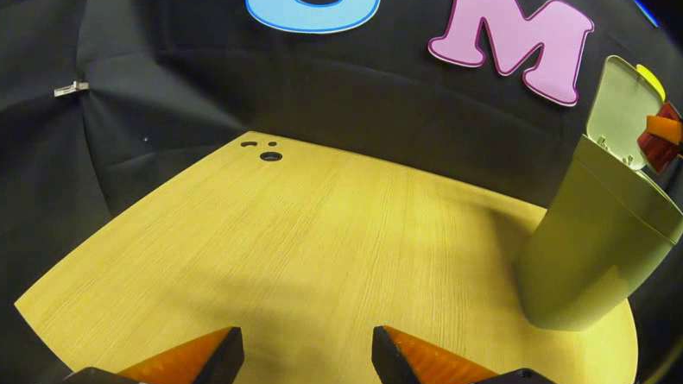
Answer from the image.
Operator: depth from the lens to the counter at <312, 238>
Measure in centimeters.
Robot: approx. 43.0 centimeters
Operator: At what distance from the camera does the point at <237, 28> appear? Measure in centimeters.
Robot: approx. 49.4 centimeters
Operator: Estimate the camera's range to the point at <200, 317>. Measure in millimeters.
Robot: approx. 266 millimeters
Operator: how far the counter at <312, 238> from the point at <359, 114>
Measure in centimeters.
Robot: approx. 35.7 centimeters
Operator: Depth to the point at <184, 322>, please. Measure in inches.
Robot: approx. 10.0 inches
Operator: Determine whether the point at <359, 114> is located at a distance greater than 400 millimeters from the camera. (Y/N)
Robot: Y
